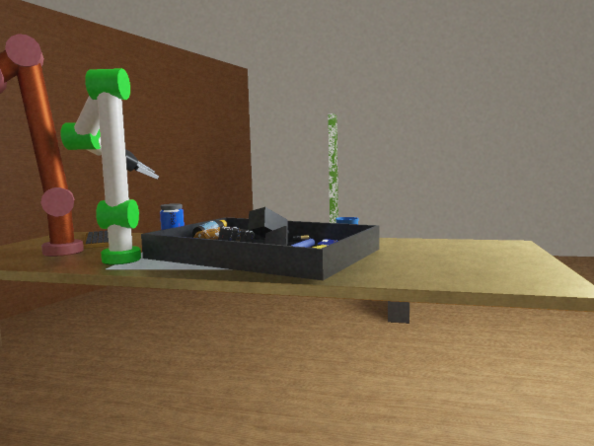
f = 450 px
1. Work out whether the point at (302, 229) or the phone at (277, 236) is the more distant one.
The point at (302, 229) is the more distant one.
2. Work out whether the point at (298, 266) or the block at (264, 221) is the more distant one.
The block at (264, 221) is the more distant one.
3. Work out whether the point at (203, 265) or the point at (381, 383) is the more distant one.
The point at (381, 383) is the more distant one.
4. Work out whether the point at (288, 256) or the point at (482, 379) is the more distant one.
The point at (482, 379) is the more distant one.
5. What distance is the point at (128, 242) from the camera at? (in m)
Around 1.29 m.
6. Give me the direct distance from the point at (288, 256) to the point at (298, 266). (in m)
I get 0.04 m.
